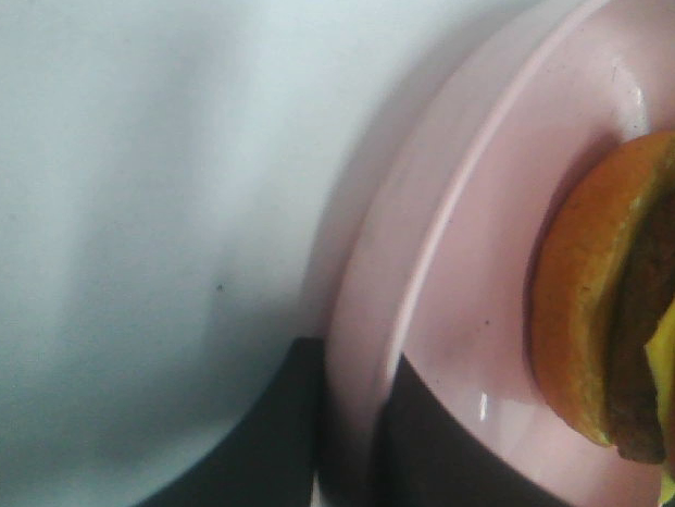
Looking at this photo, would you say the spot at <471, 96> is nearer to the camera than the spot at <473, 410>? Answer: yes
Tell me the distance from the viewpoint to the spot at <161, 96>. Reply in plain English. Answer: The range from the camera to the spot at <161, 96> is 3.5 in.
Does the spot at <646, 490> sit beyond the 9.7 in mark from the camera? Answer: no
Measure the straight-line distance from the spot at <473, 410> to the spot at <471, 96>. Reply in plain English. Answer: Straight-line distance, the spot at <473, 410> to the spot at <471, 96>: 3.3 in.
